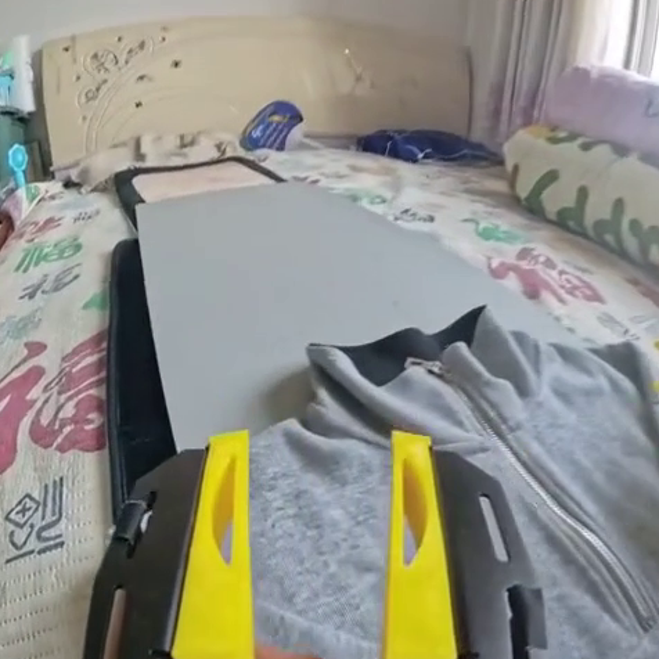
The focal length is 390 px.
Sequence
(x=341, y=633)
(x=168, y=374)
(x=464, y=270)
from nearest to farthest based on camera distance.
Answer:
1. (x=341, y=633)
2. (x=168, y=374)
3. (x=464, y=270)

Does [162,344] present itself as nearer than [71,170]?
Yes

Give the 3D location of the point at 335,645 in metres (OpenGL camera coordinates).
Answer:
(0.005, -0.201, -0.194)

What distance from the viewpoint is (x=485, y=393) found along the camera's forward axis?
1.361 ft

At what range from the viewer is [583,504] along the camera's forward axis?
29.1cm

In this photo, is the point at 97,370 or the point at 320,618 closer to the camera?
the point at 320,618

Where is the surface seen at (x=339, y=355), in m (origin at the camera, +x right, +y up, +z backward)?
(0.011, -0.028, -0.428)

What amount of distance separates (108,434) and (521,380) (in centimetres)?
47.2

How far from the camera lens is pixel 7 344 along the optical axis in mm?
527

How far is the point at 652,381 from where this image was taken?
0.45 metres

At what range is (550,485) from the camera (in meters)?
0.31

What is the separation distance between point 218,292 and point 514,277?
55.3 centimetres

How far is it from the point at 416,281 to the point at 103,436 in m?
0.52

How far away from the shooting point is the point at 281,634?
199mm

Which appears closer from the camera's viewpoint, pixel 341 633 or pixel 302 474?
pixel 341 633

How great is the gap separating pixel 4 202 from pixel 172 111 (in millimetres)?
990

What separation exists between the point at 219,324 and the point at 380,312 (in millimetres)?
225

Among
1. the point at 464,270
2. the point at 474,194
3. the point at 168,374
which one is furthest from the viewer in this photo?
the point at 474,194

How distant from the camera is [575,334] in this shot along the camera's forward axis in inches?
22.01

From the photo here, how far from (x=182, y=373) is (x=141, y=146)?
5.541ft

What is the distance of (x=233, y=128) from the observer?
2.03 m

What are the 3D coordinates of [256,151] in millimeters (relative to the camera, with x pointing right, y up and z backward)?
(-362, 928, -1927)

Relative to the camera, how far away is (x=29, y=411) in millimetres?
395
